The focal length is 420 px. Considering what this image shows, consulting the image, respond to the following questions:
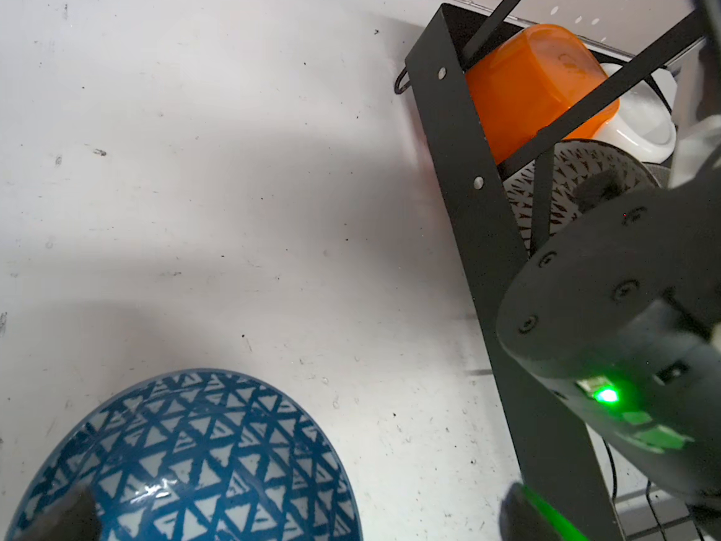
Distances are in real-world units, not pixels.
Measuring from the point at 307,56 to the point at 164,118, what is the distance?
0.478 ft

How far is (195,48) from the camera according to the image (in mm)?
304

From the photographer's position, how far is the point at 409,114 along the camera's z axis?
39.2 cm

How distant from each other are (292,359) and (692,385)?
0.19m

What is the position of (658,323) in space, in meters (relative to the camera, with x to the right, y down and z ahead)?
(0.068, 0.011, 0.109)

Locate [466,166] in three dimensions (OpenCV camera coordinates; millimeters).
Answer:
(74, -72, 321)

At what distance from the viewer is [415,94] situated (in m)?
0.37

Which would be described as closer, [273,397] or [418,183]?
[273,397]

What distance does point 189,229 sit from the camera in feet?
0.82

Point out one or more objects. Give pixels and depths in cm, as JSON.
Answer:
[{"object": "white table", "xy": [27, 158], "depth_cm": 21.6}]

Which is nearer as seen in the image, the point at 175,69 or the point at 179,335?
the point at 179,335

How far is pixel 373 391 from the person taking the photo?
27.1cm

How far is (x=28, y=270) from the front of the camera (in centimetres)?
19.7

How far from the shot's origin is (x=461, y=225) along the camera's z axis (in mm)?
324

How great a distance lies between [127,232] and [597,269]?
228mm

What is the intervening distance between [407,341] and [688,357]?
0.20 m

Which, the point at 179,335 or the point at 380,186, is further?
the point at 380,186

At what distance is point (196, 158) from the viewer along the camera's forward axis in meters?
0.27
